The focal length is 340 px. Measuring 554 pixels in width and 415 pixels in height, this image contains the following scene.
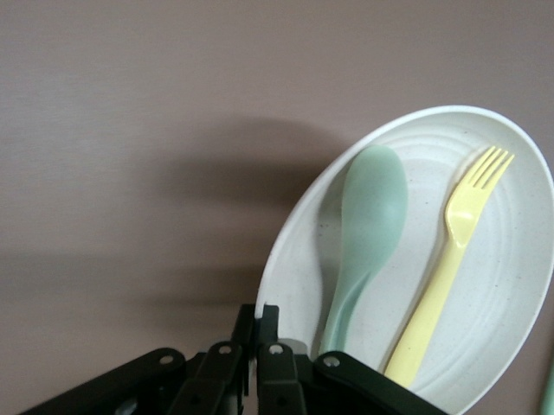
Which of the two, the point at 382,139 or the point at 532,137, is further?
the point at 532,137

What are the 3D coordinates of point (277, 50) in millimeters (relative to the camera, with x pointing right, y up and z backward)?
(-2, 112, -233)

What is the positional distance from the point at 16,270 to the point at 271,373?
0.652 feet

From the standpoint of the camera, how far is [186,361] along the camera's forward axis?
0.379 ft

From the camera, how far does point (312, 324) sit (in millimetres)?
174

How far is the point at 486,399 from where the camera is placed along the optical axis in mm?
342

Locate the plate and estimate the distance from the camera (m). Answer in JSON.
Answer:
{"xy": [519, 286], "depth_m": 0.207}

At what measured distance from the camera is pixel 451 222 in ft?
0.597

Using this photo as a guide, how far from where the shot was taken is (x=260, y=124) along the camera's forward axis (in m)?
0.238

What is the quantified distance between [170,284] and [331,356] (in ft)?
0.521

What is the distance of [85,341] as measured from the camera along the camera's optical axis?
228 mm

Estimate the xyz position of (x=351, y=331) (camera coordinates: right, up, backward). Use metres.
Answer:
(0.040, -0.067, -0.186)

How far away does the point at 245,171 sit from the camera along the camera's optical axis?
0.240 meters

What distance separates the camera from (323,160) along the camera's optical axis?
0.836ft

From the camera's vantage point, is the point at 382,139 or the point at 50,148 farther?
the point at 50,148

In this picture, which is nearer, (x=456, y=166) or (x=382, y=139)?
(x=382, y=139)

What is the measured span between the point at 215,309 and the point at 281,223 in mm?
81

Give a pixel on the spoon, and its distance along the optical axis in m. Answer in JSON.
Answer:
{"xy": [372, 217], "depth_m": 0.147}

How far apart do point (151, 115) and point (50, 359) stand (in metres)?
0.178
